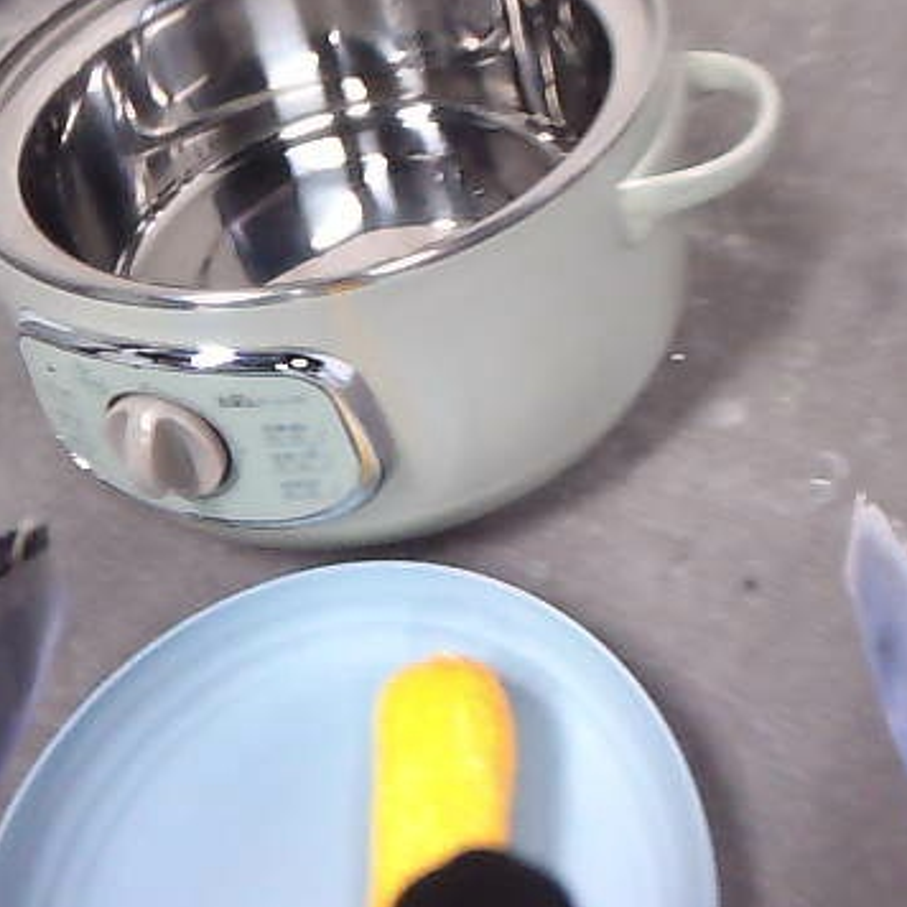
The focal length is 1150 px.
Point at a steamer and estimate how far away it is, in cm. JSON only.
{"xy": [492, 365], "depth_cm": 33.8}
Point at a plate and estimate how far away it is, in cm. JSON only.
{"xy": [189, 793], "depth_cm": 34.7}
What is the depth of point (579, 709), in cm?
34.0
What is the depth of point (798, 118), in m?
0.537
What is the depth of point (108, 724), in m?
0.351
